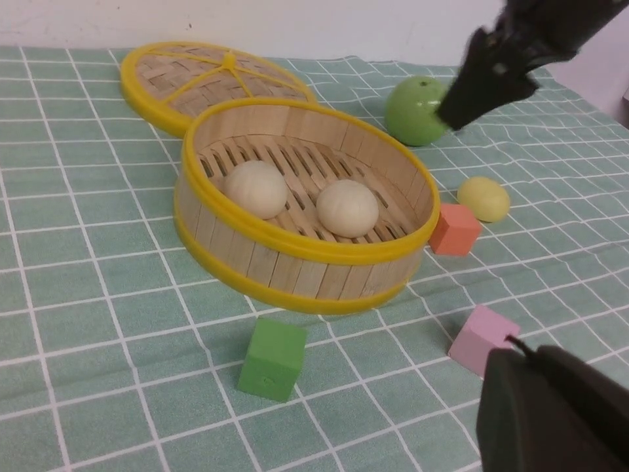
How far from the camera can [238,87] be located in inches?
25.05

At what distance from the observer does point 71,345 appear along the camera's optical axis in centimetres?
36.8

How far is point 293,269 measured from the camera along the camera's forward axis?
42.2cm

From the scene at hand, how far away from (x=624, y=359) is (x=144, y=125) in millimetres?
487

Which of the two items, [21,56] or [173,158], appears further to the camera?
[21,56]

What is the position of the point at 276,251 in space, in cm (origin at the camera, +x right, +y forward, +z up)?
(-2.6, 41.3, -1.1)

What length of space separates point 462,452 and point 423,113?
0.400 metres

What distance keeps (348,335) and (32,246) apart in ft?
0.783

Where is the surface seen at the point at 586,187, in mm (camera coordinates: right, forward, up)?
(343, 763, 62)

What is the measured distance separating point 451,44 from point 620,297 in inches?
21.25

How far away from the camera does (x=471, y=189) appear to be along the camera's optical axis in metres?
0.600

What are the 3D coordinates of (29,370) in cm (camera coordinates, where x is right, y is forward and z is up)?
(-16.9, 34.6, -7.9)

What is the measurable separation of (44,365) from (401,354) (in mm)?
244

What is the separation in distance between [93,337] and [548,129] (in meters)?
0.737

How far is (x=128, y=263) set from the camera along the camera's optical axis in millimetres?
435

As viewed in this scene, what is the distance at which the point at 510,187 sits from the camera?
0.701 metres

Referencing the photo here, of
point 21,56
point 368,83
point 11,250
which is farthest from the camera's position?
point 368,83

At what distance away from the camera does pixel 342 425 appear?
37.8cm

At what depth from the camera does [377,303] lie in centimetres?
46.9

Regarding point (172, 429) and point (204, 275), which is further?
point (204, 275)

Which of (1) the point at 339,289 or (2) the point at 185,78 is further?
(2) the point at 185,78

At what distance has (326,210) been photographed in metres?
0.479

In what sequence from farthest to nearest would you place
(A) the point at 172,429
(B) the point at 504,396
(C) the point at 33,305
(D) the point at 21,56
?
(D) the point at 21,56 → (C) the point at 33,305 → (A) the point at 172,429 → (B) the point at 504,396
